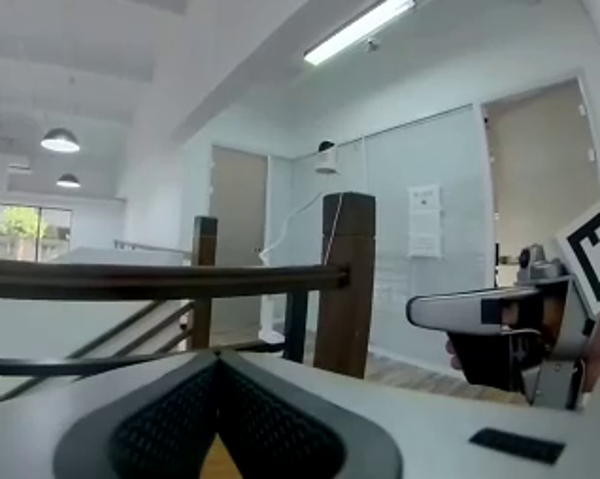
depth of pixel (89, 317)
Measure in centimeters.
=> ~163 centimeters
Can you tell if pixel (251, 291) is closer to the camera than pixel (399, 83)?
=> yes
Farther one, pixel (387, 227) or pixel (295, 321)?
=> pixel (387, 227)
